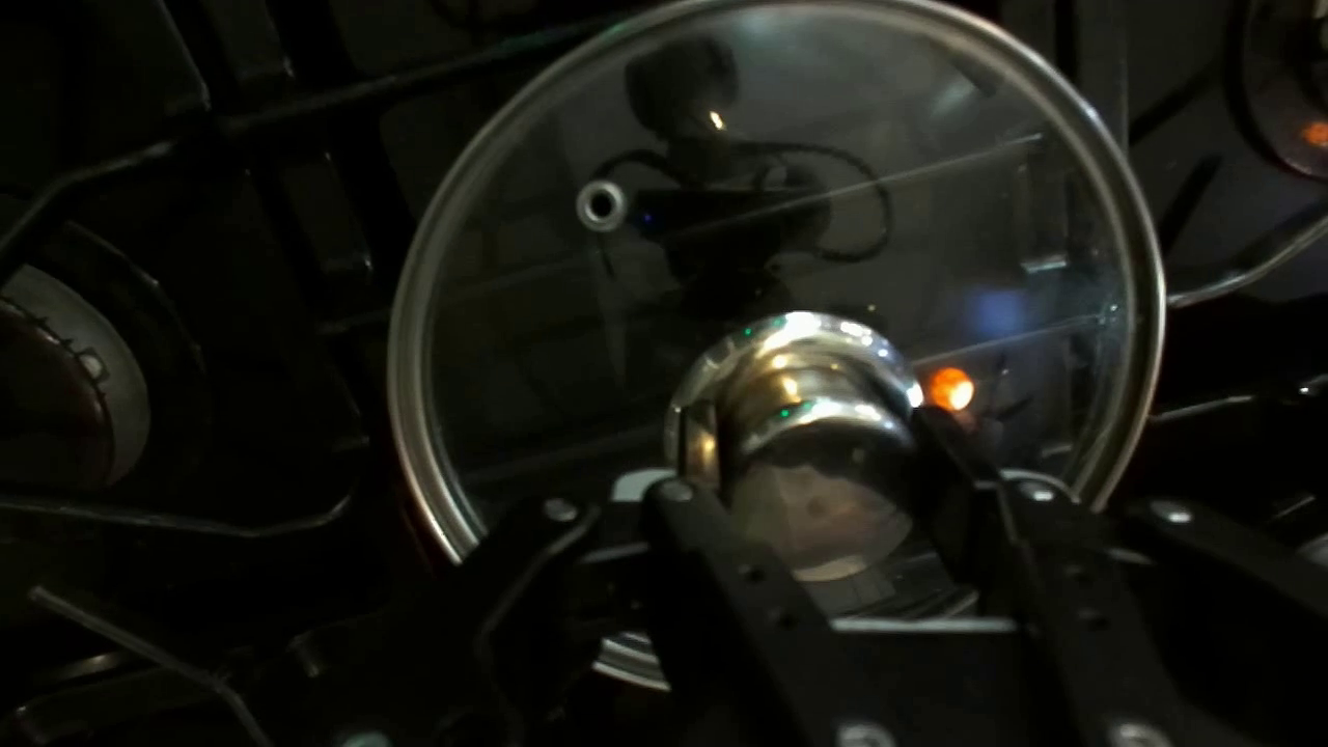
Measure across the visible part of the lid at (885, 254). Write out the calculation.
Actual size ≈ 17.6 cm
Edge pixels: (397, 293), (1151, 233)
Apparent size = √((1151 − 397)² + (293 − 233)²) = 756 px
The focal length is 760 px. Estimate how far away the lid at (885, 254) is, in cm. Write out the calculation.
Distance from the camera = focal length × actual size / apparent size = 760 × 17.6 / 756 = 17.7 cm
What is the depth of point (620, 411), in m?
0.207
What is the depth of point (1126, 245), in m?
0.183
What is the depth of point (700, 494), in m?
0.125
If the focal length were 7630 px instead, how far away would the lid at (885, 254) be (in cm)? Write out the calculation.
Distance from the camera = focal length × actual size / apparent size = 7630 × 17.6 / 756 = 177.6 cm
